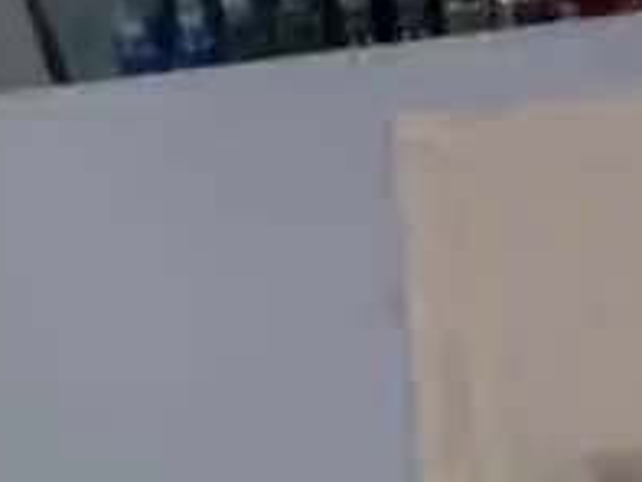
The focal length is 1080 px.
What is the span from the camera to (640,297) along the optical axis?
42.1cm

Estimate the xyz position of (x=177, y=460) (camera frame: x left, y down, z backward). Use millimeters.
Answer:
(48, 78, -394)

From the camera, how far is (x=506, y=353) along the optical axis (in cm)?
40.8

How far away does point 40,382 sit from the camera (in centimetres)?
45.1

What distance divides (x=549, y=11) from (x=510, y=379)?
1.107 meters

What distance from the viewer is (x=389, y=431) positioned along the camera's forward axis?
0.384m

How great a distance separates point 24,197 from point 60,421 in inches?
7.82

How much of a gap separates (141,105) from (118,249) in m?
0.162

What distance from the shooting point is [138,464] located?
39.7 centimetres

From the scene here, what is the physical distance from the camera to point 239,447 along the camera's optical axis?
0.394 meters

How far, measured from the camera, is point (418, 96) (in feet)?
2.022

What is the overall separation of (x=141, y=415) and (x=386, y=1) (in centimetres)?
111.9

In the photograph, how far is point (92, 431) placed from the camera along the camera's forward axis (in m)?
0.418

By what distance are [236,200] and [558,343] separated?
0.672 ft

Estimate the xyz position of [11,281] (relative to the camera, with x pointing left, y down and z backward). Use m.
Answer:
(0.136, 0.019, -0.522)

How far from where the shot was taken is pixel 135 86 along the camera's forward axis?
27.37 inches

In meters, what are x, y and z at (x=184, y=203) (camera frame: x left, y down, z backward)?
(0.064, -0.018, -0.557)

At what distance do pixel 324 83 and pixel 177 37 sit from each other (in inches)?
33.31
